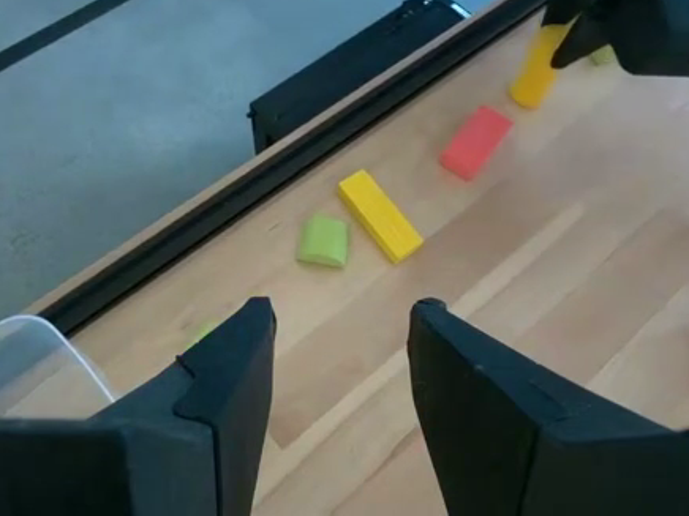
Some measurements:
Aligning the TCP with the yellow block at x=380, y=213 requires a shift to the right.
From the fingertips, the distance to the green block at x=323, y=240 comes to 25 cm.
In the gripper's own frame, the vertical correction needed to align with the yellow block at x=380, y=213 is 6 cm down.
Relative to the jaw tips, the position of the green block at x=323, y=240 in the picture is higher.
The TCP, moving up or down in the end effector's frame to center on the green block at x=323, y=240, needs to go 7 cm down.
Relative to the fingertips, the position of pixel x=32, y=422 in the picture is lower.
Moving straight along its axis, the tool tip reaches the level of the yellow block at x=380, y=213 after 26 cm.
